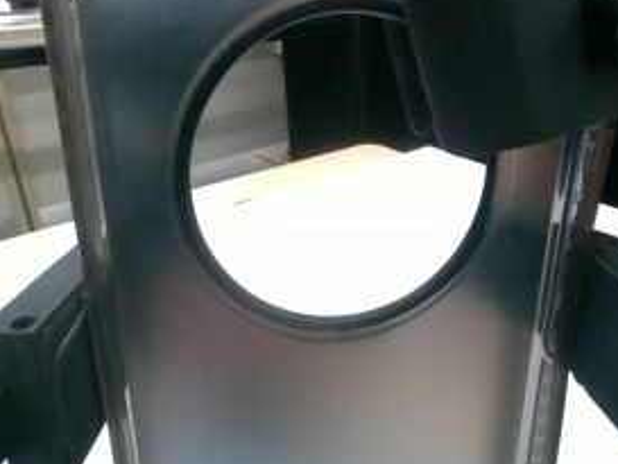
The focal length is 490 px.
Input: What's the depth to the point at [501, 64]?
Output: about 2.3 inches
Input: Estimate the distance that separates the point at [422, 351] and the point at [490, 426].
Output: about 0.8 inches
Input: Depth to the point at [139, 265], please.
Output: about 2.8 inches
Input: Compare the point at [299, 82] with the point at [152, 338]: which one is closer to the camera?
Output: the point at [152, 338]
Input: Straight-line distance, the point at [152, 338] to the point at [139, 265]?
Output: about 0.5 inches
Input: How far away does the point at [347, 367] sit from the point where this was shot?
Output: about 3.2 inches
